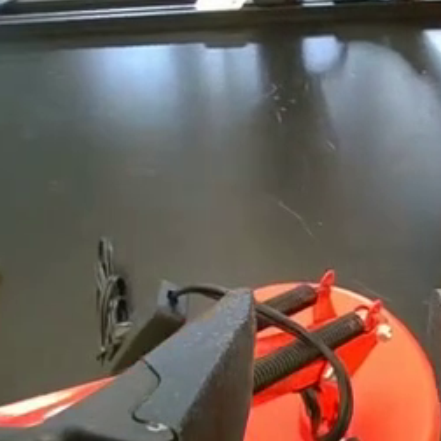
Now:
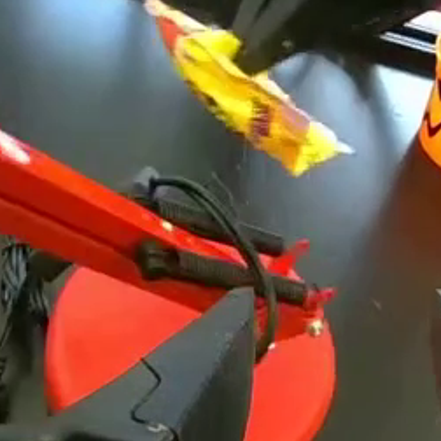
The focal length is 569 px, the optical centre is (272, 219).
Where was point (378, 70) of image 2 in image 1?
[428, 36]
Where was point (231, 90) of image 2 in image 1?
moved
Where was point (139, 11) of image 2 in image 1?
[176, 54]
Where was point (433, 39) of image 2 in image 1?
out of view
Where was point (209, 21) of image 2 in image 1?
[244, 41]
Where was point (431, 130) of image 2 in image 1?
out of view
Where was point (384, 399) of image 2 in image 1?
out of view
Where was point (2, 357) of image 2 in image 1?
out of view
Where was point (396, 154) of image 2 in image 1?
out of view
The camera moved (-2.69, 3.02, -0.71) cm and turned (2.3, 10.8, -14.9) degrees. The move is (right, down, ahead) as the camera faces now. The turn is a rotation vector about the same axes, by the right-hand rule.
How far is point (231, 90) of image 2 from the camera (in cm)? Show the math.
Same point in image 1: it moved, so can't triangulate
Depth: about 19.4 cm
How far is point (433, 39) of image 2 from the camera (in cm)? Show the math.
Same point in image 1: out of view, so can't triangulate
Depth: about 65.1 cm
